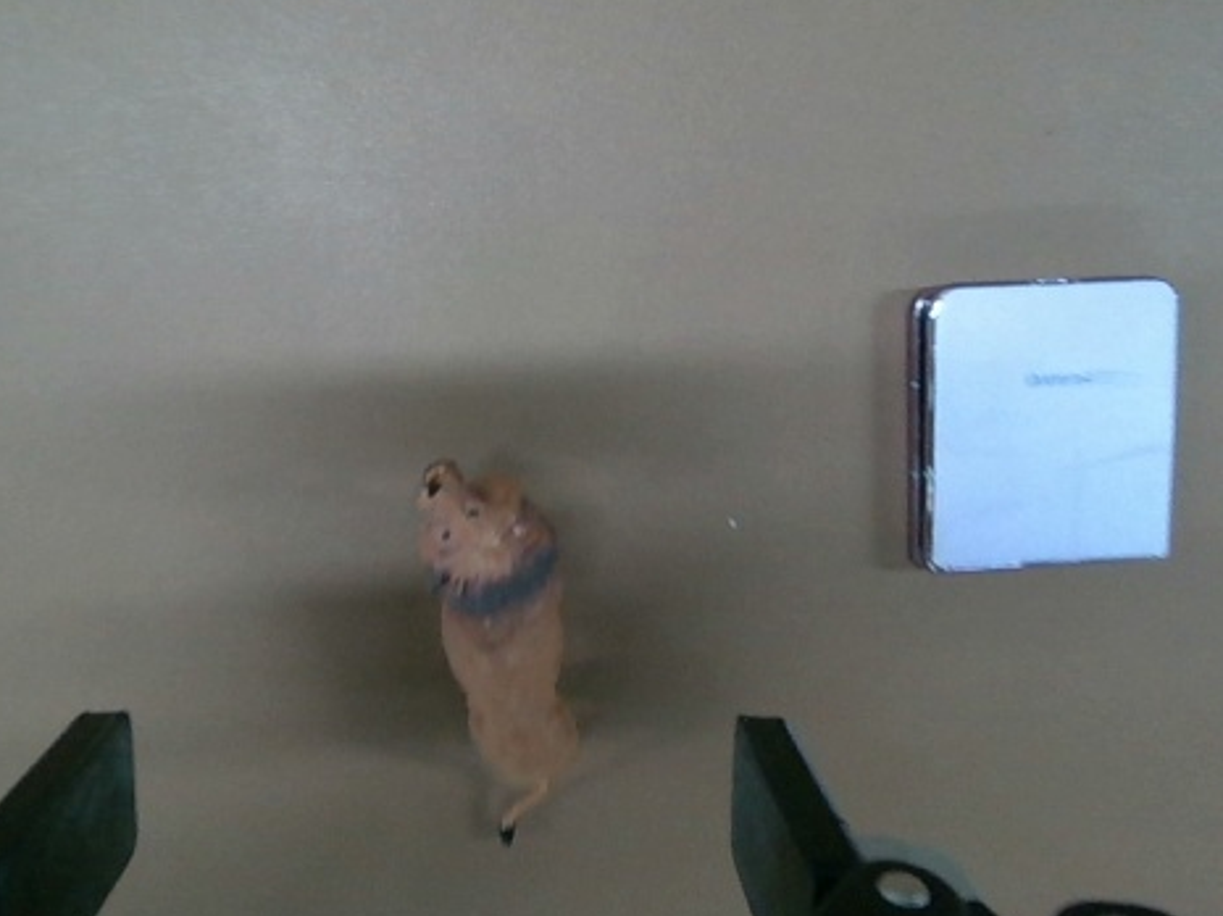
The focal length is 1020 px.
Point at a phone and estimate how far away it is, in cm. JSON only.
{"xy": [1037, 380], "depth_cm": 29.7}
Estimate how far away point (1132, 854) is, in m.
0.33
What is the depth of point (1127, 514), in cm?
30.3
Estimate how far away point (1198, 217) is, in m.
0.31
